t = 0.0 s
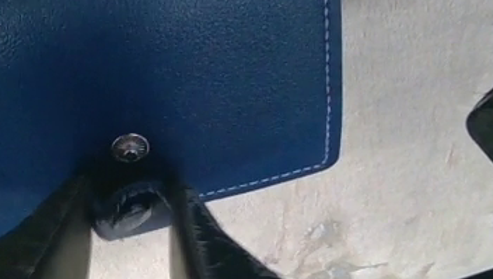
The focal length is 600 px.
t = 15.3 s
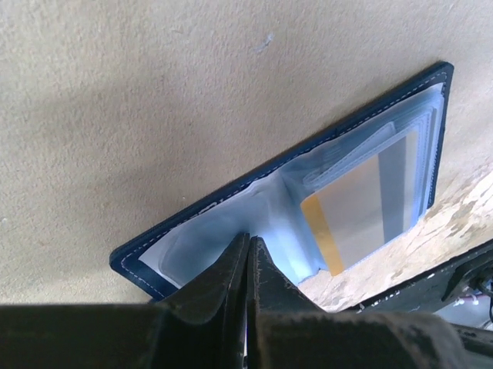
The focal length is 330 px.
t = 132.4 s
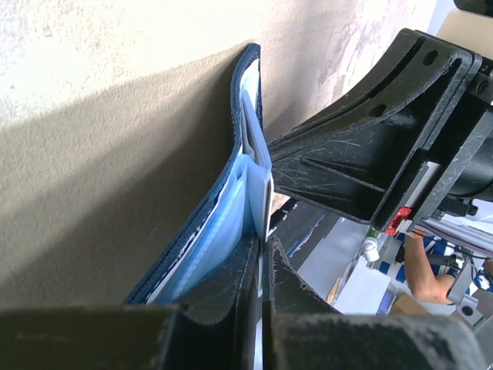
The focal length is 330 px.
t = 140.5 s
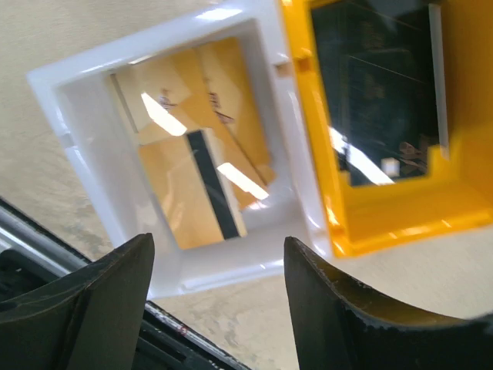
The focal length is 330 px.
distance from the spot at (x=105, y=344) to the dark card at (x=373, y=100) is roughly 193 mm
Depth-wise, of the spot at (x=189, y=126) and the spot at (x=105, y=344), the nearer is the spot at (x=105, y=344).
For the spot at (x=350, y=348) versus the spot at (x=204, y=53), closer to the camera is the spot at (x=350, y=348).
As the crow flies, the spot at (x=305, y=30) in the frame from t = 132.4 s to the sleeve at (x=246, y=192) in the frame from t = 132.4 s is 130 mm.
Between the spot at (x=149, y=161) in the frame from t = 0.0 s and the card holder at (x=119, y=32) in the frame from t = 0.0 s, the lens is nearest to the card holder at (x=119, y=32) in the frame from t = 0.0 s.
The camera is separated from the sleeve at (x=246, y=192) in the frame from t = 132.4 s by 128 mm.
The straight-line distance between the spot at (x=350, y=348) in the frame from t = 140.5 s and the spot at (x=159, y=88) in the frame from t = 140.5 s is 186 mm.
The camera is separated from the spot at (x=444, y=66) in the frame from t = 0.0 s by 180 mm.
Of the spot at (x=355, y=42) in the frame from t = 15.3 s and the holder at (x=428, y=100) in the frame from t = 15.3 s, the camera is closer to the spot at (x=355, y=42) in the frame from t = 15.3 s.
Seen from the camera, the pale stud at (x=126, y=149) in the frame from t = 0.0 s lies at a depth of 140 mm.
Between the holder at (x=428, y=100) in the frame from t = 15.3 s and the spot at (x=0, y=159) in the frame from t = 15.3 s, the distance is 149 mm.
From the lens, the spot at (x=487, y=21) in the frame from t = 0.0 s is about 175 mm away.
